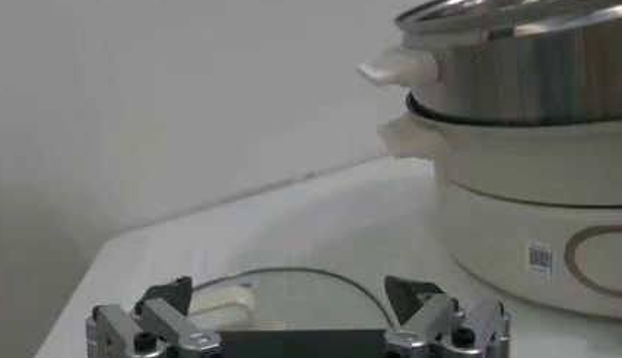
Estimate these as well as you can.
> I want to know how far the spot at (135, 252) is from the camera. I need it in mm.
654 mm
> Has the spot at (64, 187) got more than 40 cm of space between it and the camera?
Yes
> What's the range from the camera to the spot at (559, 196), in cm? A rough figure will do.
32 cm
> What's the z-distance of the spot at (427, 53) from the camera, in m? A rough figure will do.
0.36 m
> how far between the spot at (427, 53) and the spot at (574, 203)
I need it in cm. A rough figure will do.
14 cm
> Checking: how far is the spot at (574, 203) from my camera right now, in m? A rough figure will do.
0.32 m
